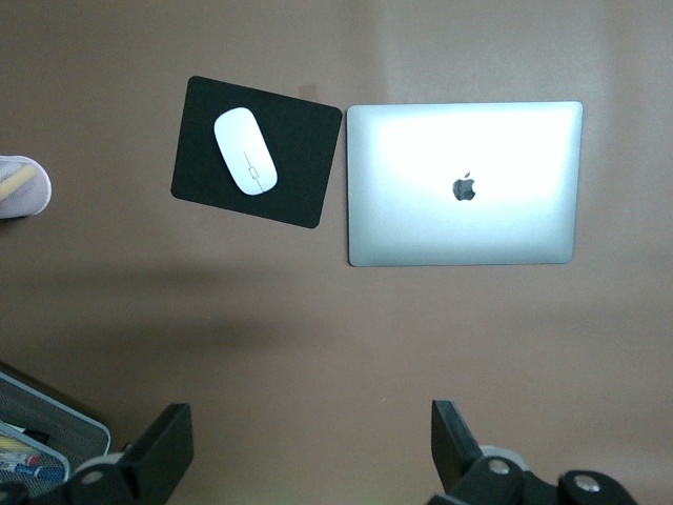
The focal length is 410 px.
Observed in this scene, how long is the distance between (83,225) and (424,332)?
0.498 meters

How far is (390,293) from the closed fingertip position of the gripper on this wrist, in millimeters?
411

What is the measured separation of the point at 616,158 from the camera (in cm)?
53.2

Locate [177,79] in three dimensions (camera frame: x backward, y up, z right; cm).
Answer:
(-52.8, 23.1, -21.2)

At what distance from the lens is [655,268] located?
1.817 ft

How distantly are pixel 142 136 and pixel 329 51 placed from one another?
271mm

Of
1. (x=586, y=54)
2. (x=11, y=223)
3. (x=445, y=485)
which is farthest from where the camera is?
(x=11, y=223)

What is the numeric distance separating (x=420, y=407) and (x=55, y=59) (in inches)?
27.00

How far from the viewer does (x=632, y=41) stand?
509mm

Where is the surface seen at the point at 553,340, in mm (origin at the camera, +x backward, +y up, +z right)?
(-573, -118, 303)

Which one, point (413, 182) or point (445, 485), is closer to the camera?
point (445, 485)

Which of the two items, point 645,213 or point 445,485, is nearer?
point 445,485

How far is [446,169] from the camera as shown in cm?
53.5

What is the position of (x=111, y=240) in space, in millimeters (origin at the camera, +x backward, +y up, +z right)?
(-563, 23, -317)

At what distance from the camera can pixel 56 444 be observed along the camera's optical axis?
0.585m

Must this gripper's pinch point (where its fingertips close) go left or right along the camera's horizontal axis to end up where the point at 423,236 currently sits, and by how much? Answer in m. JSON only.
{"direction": "right", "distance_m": 0.123}

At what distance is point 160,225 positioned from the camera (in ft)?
1.832

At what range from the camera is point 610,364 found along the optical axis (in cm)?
57.7

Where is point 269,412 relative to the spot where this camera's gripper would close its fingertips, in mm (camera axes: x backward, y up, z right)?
(-435, -168, -93)

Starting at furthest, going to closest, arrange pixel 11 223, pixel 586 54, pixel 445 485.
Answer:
pixel 11 223
pixel 586 54
pixel 445 485

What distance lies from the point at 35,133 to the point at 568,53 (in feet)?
2.317

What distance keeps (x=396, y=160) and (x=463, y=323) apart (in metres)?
0.244

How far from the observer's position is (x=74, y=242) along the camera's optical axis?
565mm

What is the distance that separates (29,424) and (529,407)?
724 millimetres

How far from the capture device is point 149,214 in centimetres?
55.6

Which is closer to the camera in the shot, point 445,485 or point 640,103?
point 445,485

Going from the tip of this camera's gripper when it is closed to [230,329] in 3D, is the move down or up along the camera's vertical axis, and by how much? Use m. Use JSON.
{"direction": "down", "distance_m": 0.042}
